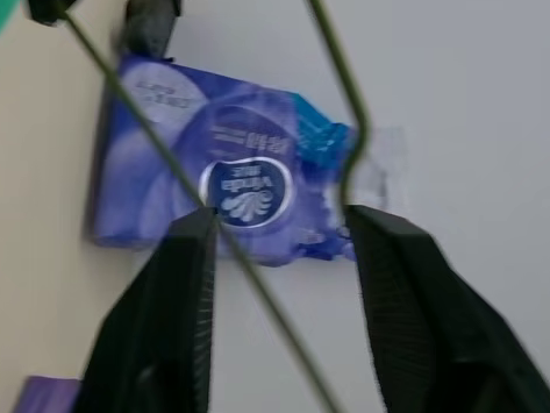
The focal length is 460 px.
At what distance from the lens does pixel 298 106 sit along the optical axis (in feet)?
2.080

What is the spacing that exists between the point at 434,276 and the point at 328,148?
0.603 meters

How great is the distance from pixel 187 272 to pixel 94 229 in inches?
18.87

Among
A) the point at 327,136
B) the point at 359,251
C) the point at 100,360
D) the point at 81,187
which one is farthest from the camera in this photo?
the point at 327,136

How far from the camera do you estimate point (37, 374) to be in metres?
0.436

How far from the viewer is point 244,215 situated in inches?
22.56

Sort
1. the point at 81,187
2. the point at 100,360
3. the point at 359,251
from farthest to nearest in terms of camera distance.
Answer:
the point at 81,187, the point at 359,251, the point at 100,360

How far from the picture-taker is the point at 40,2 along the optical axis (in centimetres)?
16.9

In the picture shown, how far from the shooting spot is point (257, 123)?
1.963 ft

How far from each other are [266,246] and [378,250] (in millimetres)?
499

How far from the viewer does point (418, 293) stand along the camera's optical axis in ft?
0.227

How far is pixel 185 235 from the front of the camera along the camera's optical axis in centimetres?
7.8

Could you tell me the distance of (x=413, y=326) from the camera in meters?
0.070

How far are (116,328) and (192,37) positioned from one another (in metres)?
0.719

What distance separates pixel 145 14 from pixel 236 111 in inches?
6.97

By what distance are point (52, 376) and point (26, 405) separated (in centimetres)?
6.8

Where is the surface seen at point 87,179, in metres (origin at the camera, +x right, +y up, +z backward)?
(-0.224, 0.032, -0.530)

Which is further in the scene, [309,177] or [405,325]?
[309,177]

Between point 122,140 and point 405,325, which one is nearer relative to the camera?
point 405,325

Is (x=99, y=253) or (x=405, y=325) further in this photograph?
(x=99, y=253)

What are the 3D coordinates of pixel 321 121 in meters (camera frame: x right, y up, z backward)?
(0.067, 0.125, -0.671)

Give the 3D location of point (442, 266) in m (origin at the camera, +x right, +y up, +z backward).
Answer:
(0.026, -0.009, -0.073)

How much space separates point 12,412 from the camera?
395mm
